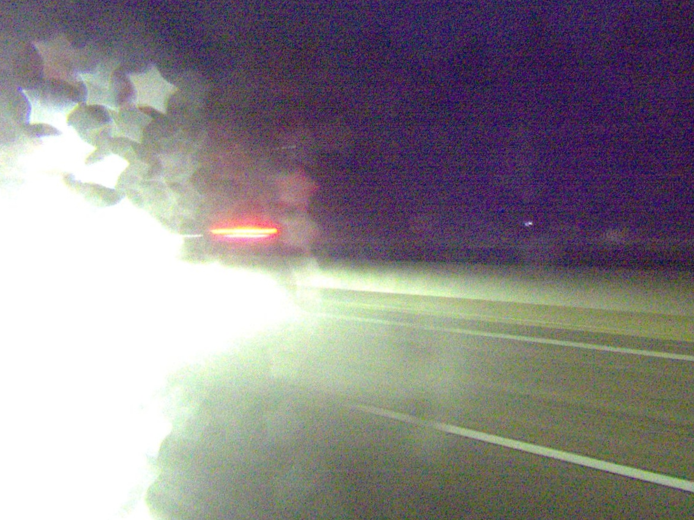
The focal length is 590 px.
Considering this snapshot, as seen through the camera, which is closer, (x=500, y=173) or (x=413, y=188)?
(x=500, y=173)

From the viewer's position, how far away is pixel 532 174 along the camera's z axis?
37994 mm

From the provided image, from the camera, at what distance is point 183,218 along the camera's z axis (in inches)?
1889

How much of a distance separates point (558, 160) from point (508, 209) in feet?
19.1

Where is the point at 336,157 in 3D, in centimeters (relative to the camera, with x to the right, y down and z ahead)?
(-86, -768, 4538)

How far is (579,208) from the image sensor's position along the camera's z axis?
32365mm

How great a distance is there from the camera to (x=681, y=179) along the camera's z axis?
3354 centimetres

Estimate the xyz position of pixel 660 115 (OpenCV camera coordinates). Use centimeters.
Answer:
(1884, -848, 3566)

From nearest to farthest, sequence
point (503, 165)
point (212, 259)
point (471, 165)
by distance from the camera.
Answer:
point (212, 259) < point (503, 165) < point (471, 165)

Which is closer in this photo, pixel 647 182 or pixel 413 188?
pixel 647 182

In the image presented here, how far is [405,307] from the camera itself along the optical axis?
1094 cm

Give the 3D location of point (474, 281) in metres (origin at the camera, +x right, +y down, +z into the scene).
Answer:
(2.17, 0.35, 10.24)

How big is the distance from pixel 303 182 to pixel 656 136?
20.9 metres

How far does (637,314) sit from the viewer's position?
337 inches

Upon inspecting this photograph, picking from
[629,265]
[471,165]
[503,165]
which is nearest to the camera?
[629,265]

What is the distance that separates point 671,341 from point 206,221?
3590cm

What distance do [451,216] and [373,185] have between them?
699cm

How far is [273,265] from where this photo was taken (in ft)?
44.1

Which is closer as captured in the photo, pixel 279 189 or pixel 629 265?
pixel 629 265

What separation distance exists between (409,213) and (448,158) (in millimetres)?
6955

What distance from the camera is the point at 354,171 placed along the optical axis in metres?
42.6

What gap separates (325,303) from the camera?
1208cm

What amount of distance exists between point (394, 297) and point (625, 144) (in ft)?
97.1
